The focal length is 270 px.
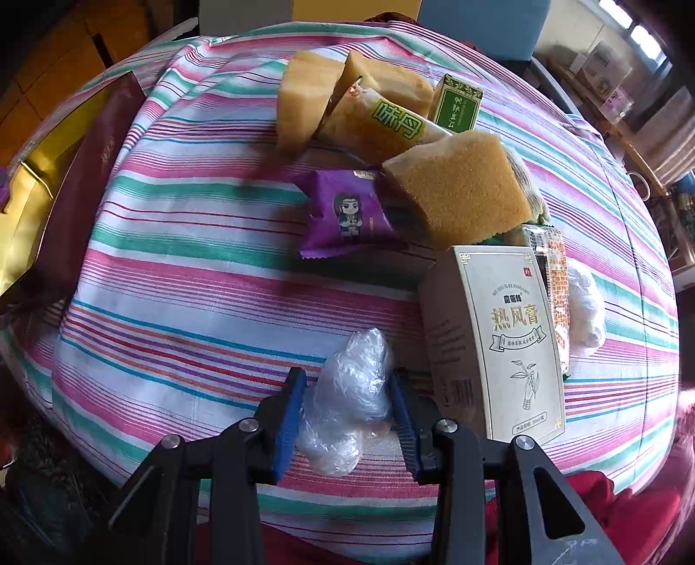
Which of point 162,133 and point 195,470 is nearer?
point 195,470

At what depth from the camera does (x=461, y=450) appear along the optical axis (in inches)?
2.54

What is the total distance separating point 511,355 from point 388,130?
0.143m

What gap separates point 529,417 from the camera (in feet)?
0.303

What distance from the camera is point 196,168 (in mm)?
169

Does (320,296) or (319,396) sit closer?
(319,396)

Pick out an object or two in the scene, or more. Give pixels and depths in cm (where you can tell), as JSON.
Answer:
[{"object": "small green box", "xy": [456, 107], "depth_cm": 13.4}, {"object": "crumpled clear plastic wad", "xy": [348, 391]}, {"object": "cream carton", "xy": [500, 343], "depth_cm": 10.1}, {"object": "orange packet", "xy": [556, 278], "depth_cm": 12.9}, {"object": "gold box", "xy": [31, 204]}, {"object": "striped tablecloth", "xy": [196, 304], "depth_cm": 14.5}]

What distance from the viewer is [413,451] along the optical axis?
0.073 metres

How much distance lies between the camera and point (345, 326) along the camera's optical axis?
149mm

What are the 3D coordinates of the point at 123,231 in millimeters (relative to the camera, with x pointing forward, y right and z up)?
(149, -173, 56)

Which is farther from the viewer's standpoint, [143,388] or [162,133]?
[162,133]

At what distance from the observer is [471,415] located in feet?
0.336

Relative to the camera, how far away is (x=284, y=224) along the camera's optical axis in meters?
0.161

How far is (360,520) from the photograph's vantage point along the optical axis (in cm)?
12.1

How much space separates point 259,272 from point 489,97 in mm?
360

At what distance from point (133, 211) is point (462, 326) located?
0.788 ft

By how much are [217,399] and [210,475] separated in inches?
3.02

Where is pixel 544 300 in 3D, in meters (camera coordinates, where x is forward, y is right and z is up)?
(0.108, 0.101, 0.002)
